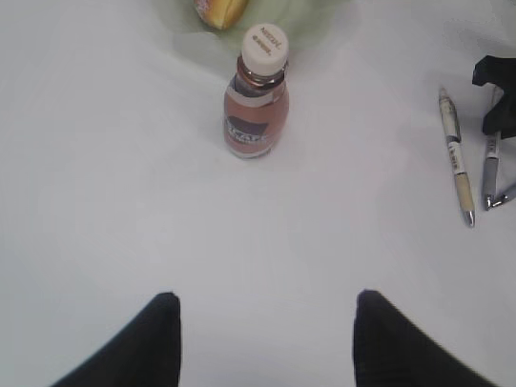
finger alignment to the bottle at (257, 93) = left 1 centimeter; up 2 centimeters
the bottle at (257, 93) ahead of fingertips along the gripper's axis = 26 centimeters
